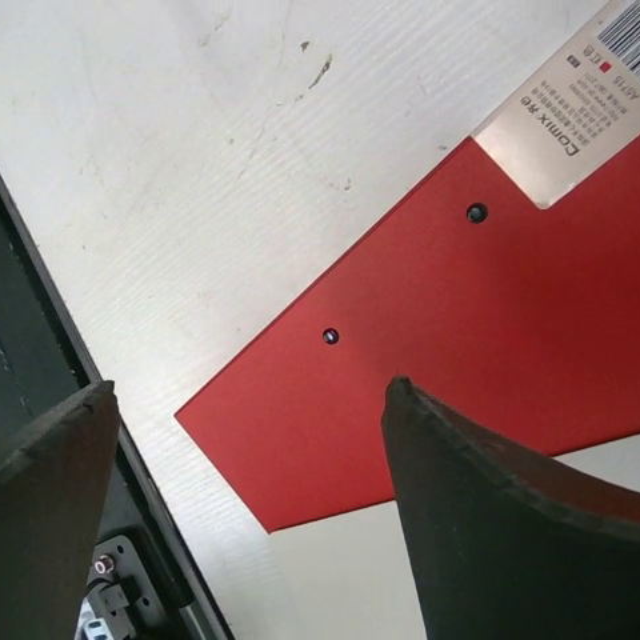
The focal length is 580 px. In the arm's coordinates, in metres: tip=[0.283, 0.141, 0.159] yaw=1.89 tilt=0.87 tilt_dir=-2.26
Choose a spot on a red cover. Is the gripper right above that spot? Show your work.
Red cover: pixel (604, 316)
Going straight down, the gripper lands at: (406, 320)
Gap right in the image ≈ 0.075 m
Gap up in the image ≈ 0.008 m
Image right, in the arm's axes = (cos(yaw), sin(yaw)) = (cos(1.89), sin(1.89)) = (-0.314, 0.949)
Image up, in the arm's axes = (-sin(yaw), cos(yaw)) = (-0.949, -0.314)
Move = gap right * image right + gap up * image up = 0.075 * (-0.314, 0.949) + 0.008 * (-0.949, -0.314) = (-0.031, 0.069) m
New position = tip + move = (0.283, 0.141) + (-0.031, 0.069) = (0.252, 0.210) m
Distance to move = sqrt((-0.031)^2 + 0.069^2) = 0.076 m
Lined up (within 0.02 m)? 0.076 >= 0.02, so no
